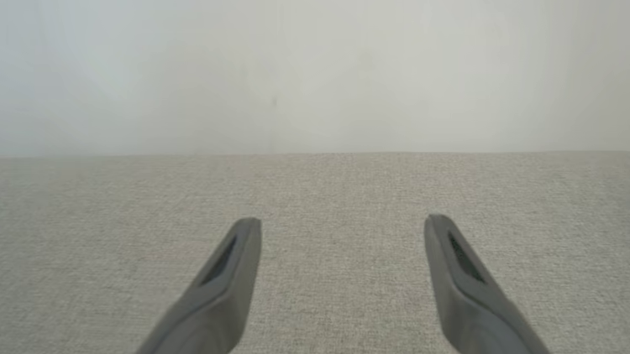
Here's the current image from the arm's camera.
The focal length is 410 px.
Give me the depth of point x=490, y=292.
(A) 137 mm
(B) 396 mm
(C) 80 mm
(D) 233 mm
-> C
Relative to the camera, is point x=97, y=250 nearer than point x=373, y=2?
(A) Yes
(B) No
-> A
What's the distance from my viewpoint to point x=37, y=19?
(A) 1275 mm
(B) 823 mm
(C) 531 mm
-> C
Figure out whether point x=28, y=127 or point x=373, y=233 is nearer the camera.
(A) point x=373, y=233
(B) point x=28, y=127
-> A
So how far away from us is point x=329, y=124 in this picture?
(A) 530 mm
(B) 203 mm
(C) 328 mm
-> A
